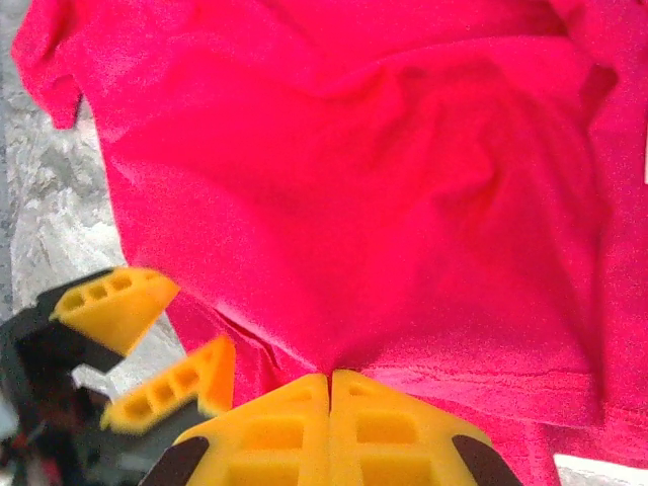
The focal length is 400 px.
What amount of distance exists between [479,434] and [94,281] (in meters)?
0.218

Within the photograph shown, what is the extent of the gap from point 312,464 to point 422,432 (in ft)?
0.065

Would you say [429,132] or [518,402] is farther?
[429,132]

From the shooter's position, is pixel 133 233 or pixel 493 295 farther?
pixel 133 233

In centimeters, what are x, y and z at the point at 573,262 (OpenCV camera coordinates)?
(10.9, 0.8, 17.3)

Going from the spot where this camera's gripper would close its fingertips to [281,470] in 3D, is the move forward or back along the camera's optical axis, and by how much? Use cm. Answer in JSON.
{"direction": "back", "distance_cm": 3.4}

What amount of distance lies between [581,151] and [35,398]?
260mm

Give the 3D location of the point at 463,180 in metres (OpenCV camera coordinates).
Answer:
(0.068, -0.031, 0.195)

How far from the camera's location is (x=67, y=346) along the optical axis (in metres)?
0.210

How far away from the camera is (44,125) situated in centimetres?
48.0

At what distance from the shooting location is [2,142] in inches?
21.98

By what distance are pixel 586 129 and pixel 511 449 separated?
5.89 inches

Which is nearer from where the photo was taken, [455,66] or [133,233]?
[455,66]

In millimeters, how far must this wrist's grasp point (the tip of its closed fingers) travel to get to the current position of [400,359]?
107

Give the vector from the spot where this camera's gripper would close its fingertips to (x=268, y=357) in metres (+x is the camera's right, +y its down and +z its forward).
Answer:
(-0.038, 0.040, 0.167)

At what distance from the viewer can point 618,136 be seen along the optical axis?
15.5 cm

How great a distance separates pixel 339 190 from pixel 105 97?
278mm

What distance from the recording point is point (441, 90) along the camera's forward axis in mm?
199

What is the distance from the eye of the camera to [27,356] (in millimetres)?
191

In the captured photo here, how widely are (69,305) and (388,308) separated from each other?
16.9cm

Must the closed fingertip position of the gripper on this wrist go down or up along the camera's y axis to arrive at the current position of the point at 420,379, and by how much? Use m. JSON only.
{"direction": "down", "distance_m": 0.030}

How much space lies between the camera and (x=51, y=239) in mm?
478

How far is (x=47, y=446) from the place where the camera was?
6.68 inches

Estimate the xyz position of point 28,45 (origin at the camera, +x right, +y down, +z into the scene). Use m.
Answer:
(-0.342, -0.229, 0.451)

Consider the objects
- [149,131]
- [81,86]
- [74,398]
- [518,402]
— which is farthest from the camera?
[81,86]

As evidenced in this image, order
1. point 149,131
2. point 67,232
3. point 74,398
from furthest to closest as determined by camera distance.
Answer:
1. point 67,232
2. point 149,131
3. point 74,398

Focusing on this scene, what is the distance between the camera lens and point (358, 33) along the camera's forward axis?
0.743ft
